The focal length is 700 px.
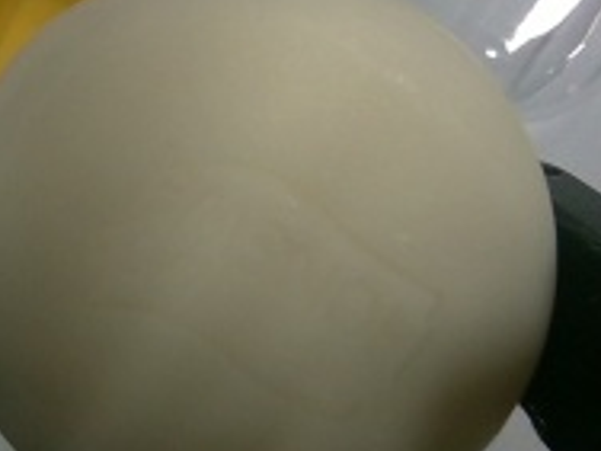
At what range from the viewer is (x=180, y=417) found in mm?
71

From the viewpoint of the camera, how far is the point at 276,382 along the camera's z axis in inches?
2.81

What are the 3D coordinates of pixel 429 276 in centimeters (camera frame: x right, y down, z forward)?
(1.2, 0.5, 7.3)

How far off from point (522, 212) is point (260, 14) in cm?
3.5

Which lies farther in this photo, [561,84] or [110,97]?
[561,84]

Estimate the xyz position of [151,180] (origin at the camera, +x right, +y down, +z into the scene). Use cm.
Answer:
(-1.4, -0.4, 6.5)

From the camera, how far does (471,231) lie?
75mm

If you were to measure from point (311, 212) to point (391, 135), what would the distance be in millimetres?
11

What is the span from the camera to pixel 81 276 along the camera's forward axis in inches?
2.66

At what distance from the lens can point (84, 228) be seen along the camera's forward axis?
0.067 m

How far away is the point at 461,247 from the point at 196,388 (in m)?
0.030

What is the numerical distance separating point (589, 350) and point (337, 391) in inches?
1.13

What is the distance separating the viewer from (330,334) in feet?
0.234

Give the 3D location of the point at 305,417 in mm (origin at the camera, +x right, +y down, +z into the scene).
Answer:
(0, 19, 73)

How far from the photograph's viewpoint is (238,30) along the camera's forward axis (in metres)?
0.066

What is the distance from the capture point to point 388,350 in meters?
0.073

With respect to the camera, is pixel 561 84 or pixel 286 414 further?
pixel 561 84

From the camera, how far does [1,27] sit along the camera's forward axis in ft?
0.446
